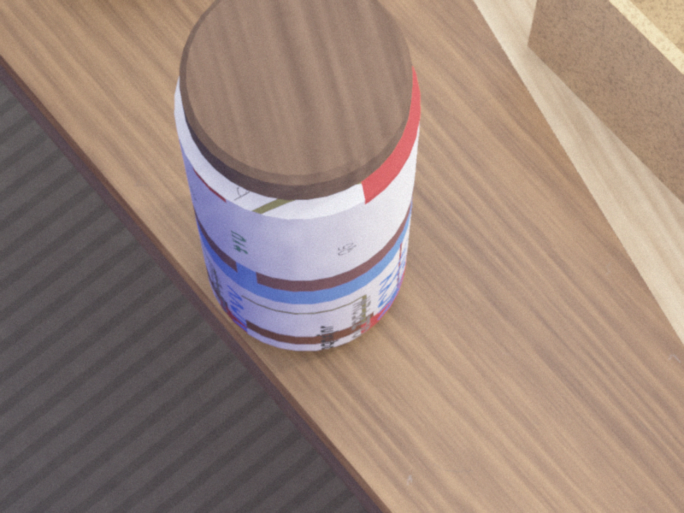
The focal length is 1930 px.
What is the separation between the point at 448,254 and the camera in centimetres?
63.8

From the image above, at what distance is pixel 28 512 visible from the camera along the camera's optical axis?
4.187 ft

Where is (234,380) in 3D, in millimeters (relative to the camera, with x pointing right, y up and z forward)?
(-73, -84, 1305)

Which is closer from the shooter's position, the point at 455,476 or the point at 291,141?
the point at 291,141

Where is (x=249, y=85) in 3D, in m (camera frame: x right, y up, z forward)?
(-0.024, 0.044, 0.494)

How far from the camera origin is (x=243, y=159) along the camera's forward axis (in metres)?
0.49

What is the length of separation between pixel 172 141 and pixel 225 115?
16.2cm

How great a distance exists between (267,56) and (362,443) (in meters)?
0.17

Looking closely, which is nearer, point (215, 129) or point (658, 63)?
point (215, 129)

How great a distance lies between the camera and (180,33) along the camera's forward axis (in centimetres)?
66.4

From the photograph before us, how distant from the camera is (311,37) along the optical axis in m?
0.50

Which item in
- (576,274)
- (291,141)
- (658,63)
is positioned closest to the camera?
(291,141)

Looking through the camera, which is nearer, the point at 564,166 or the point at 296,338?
the point at 296,338

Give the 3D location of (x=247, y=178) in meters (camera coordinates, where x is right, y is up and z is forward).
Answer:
(-0.024, 0.020, 0.490)

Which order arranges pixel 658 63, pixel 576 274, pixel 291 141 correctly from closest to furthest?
pixel 291 141 → pixel 658 63 → pixel 576 274

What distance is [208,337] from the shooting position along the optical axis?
131.5 cm

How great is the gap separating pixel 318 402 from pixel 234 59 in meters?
0.16

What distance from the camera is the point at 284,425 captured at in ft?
4.25

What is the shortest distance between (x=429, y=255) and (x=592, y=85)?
0.256 ft

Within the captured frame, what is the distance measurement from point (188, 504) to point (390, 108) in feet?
2.69

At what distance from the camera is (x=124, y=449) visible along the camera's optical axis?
1290mm

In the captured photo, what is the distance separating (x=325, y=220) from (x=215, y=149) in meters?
0.04

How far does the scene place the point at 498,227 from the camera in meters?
0.64
